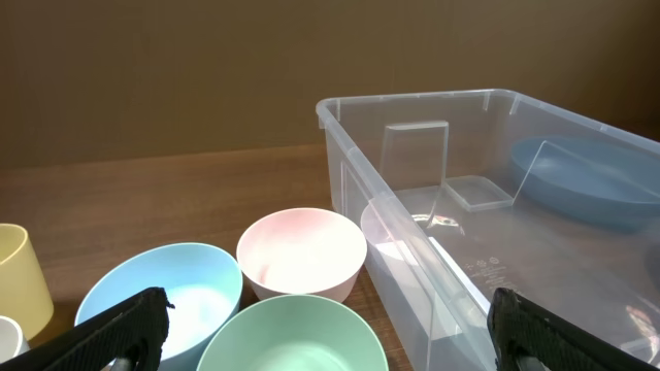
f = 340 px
Seen from the wrist camera, the light blue bowl at pixel <191, 268> is offset from the fingertips by thirteen centimetres to the left.
Seen from the wrist camera, the pale pink cup at pixel <301, 251> is offset from the fingertips by three centimetres to the left.
Seen from the wrist camera, the container at pixel <296, 333> is offset from the fingertips by three centimetres to the left.
In the gripper frame, the vertical correction needed to align with the container at pixel <296, 333> is fifteen centimetres down.
The container at pixel <296, 333> lies ahead of the gripper tips, along the gripper axis, by eleven centimetres.
The picture puts the pale pink cup at pixel <301, 251> at a depth of thirty-six centimetres.
The approach depth from the fingertips to the light blue bowl at pixel <191, 268> is about eighteen centimetres.
